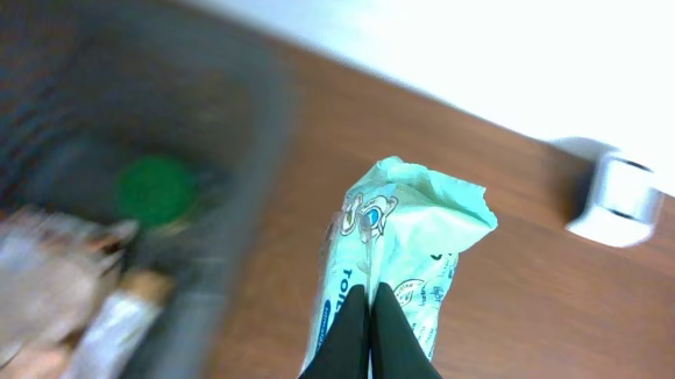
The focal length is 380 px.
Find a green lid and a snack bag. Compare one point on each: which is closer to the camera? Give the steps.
Green lid: at (156, 180), depth ≈ 36.7 cm
Snack bag: at (414, 216), depth ≈ 10.9 cm
Comparison: 10.9 < 36.7
Closer: snack bag
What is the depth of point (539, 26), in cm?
45.2
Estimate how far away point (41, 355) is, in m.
0.354
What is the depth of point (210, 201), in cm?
45.5
